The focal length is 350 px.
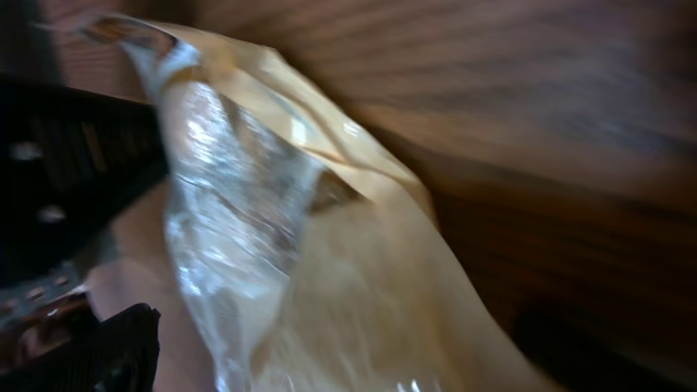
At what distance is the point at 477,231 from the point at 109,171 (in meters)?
0.129

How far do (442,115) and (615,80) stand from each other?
0.037m

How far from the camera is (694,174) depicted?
65 millimetres

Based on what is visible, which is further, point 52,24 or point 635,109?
point 52,24

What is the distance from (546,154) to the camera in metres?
0.081

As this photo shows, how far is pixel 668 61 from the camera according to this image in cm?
6.3

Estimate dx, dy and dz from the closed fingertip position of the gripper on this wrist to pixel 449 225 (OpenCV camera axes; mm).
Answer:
(30, -26, 8)

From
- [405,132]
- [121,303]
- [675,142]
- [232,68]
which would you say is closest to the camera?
[675,142]

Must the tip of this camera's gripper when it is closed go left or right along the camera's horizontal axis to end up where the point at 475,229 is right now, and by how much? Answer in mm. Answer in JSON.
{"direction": "right", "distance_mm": 36}

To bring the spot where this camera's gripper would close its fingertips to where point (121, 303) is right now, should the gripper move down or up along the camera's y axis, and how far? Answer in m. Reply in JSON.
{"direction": "down", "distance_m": 0.109}

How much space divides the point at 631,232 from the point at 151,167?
0.156 m

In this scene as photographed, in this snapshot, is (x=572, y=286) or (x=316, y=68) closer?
(x=572, y=286)

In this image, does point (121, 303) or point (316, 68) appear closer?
point (316, 68)

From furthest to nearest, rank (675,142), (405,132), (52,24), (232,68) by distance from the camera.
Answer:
1. (52,24)
2. (232,68)
3. (405,132)
4. (675,142)

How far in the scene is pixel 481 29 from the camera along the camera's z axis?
0.269 feet

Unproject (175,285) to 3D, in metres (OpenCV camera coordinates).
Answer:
(-0.140, 0.075, 0.289)

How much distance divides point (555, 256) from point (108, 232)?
17.25 inches

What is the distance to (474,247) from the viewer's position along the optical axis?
9.9 centimetres

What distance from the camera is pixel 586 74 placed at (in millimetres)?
71

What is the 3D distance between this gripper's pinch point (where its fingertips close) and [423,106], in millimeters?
63

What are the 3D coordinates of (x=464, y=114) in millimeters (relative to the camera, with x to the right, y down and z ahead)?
(30, -20, 90)

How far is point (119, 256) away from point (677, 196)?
45.8 cm

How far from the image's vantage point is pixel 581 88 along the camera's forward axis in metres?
0.073

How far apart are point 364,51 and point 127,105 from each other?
0.093 m

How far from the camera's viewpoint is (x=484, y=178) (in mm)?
92

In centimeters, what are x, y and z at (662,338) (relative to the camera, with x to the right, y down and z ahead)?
(6.9, 3.1, 7.6)

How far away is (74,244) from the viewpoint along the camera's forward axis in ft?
0.399
